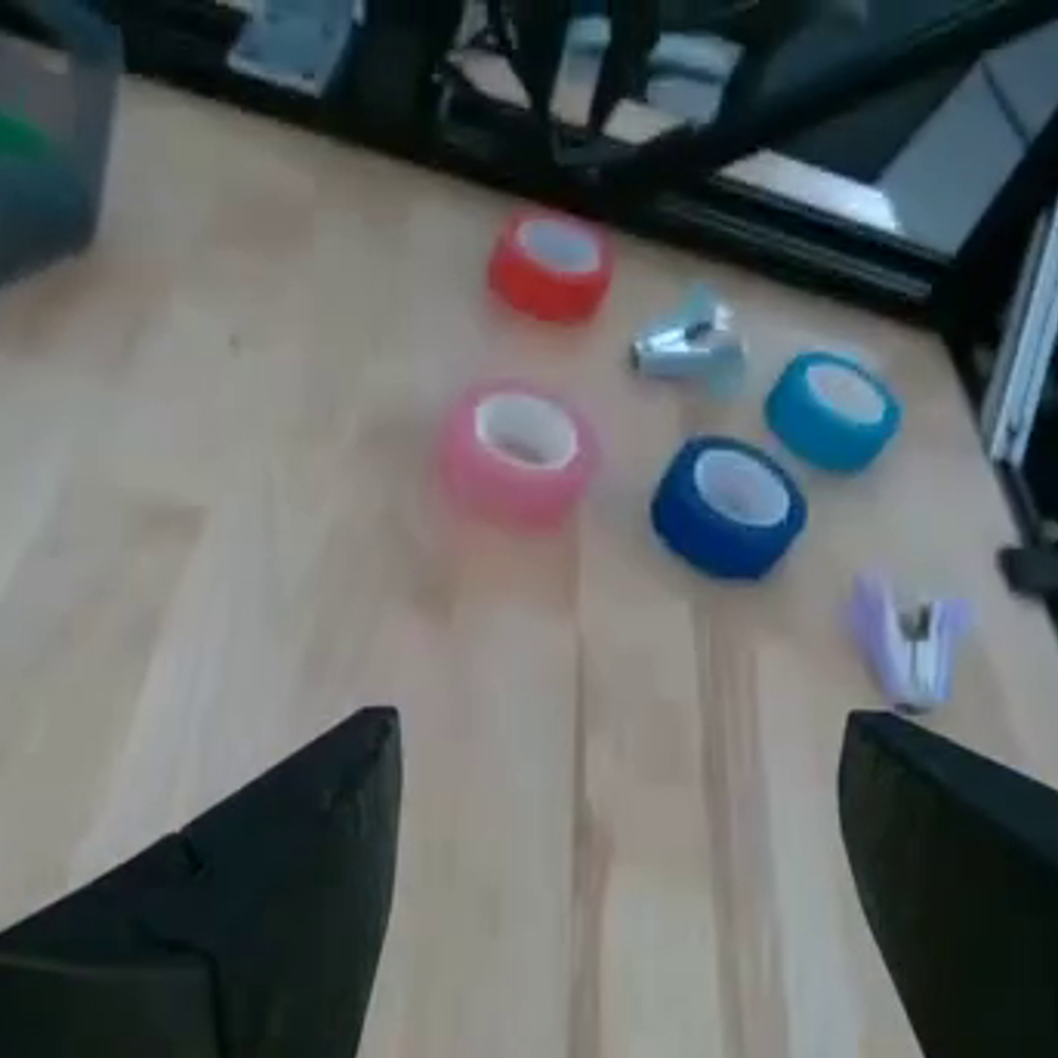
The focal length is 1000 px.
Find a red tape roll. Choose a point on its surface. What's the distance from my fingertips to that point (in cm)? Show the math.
Where the fingertips would meet: at (612, 740), depth ~ 11.0 cm
Red tape roll: at (550, 257), depth ~ 48.5 cm
Forward = object depth - fingertip depth = 48.5 - 11.0 = 37.5 cm
Right of the fingertips ~ 0.5 cm
Down from the fingertips ~ -16.9 cm
Straight-line distance = sqrt(forward**2 + right**2 + down**2) = sqrt(37.5**2 + 0.5**2 + (-16.9)**2) = 41.1 cm
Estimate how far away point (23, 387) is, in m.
0.36
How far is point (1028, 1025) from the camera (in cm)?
7.3
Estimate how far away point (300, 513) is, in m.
0.36
